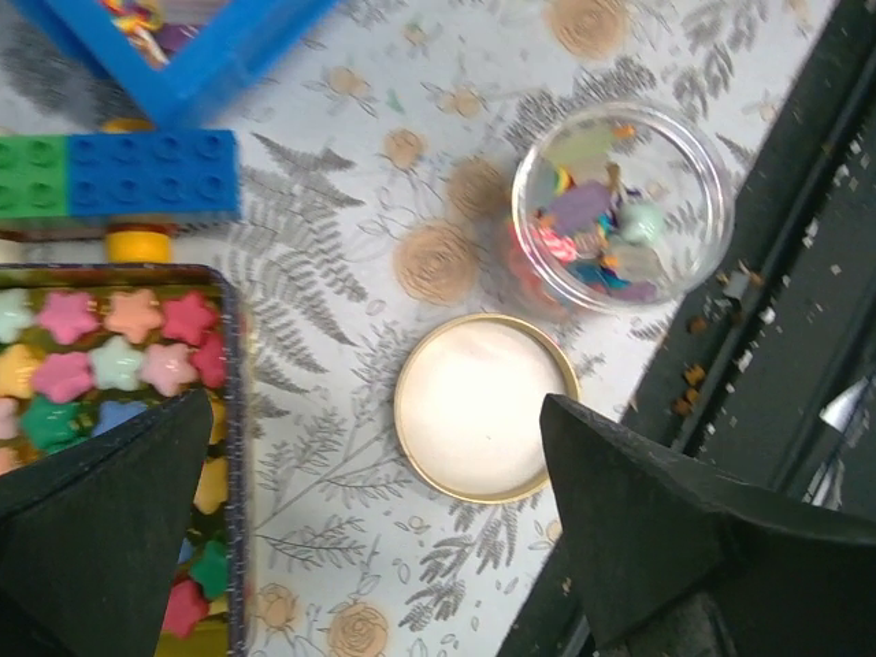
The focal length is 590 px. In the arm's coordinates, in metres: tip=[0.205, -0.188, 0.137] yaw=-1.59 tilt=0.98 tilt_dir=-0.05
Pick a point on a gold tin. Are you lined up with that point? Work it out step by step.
Gold tin: pixel (515, 493)
Spot straight below the gripper: (358, 405)
Offset right in the picture ≈ 0.073 m
Offset up in the picture ≈ -0.040 m
Picture right, in the arm's axes = (cos(yaw), sin(yaw)) = (cos(-1.59), sin(-1.59)) = (-0.019, -1.000)
Picture up, in the arm's axes = (-sin(yaw), cos(yaw)) = (1.000, -0.019)
Move = offset right × picture right + offset up × picture up = 0.073 × (-0.019, -1.000) + (-0.040) × (1.000, -0.019) = (-0.041, -0.072) m
New position = tip + move = (0.205, -0.188) + (-0.041, -0.072) = (0.164, -0.260) m
Length of the move = √((-0.041)² + (-0.072)²) = 0.083 m
Lined up (within 0.02 m)? 0.083 ≥ 0.02, so no
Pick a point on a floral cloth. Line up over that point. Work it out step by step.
Floral cloth: pixel (390, 122)
Spot straight below the gripper: (358, 405)
Offset right in the picture ≈ 0.014 m
Offset up in the picture ≈ 0.135 m
Picture right, in the arm's axes = (cos(yaw), sin(yaw)) = (cos(-1.59), sin(-1.59)) = (-0.019, -1.000)
Picture up, in the arm's axes = (-sin(yaw), cos(yaw)) = (1.000, -0.019)
Move = offset right × picture right + offset up × picture up = 0.014 × (-0.019, -1.000) + 0.135 × (1.000, -0.019) = (0.135, -0.017) m
New position = tip + move = (0.205, -0.188) + (0.135, -0.017) = (0.340, -0.205) m
Length of the move = √(0.135² + (-0.017)²) = 0.136 m
Lined up already (within 0.02 m)? 0.136 ≥ 0.02, so no
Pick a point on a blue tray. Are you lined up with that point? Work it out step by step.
Blue tray: pixel (181, 92)
Spot straight below the gripper: (358, 405)
Offset right in the picture ≈ -0.069 m
Offset up in the picture ≈ 0.117 m
Picture right, in the arm's axes = (cos(yaw), sin(yaw)) = (cos(-1.59), sin(-1.59)) = (-0.019, -1.000)
Picture up, in the arm's axes = (-sin(yaw), cos(yaw)) = (1.000, -0.019)
Move = offset right × picture right + offset up × picture up = -0.069 × (-0.019, -1.000) + 0.117 × (1.000, -0.019) = (0.118, 0.067) m
New position = tip + move = (0.205, -0.188) + (0.118, 0.067) = (0.323, -0.121) m
Length of the move = √(0.118² + 0.067²) = 0.136 m
Lined up (within 0.02 m)? 0.136 ≥ 0.02, so no
